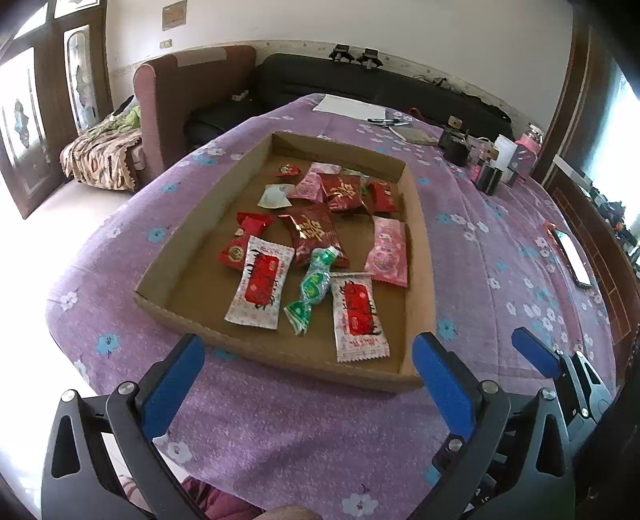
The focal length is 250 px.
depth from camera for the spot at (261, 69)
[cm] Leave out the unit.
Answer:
128.9
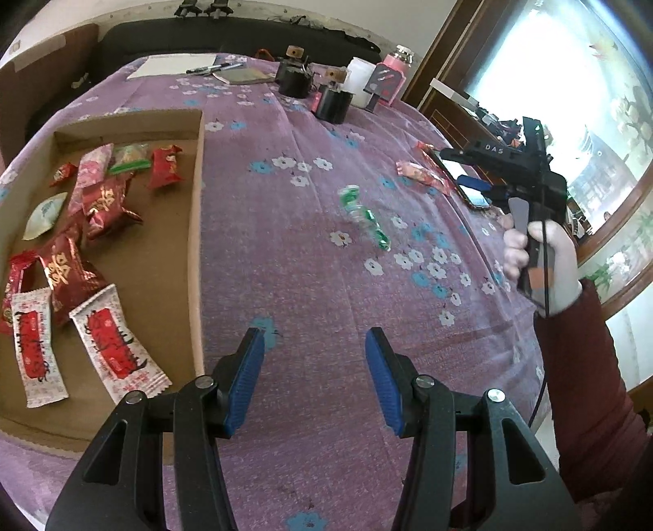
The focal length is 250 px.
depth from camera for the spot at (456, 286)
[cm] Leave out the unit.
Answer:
24.7
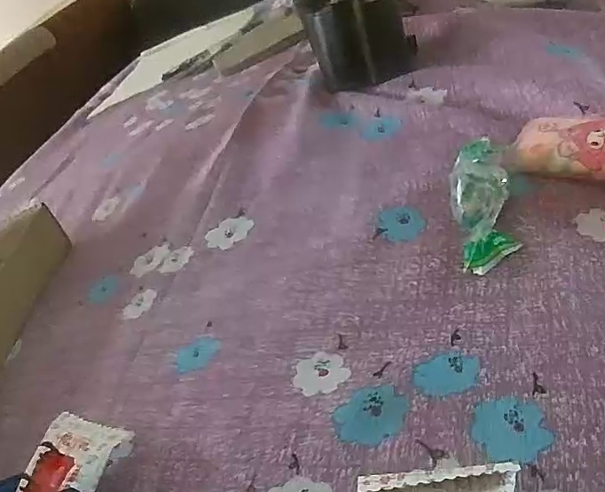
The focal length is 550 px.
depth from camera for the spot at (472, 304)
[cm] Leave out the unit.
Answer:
16.9
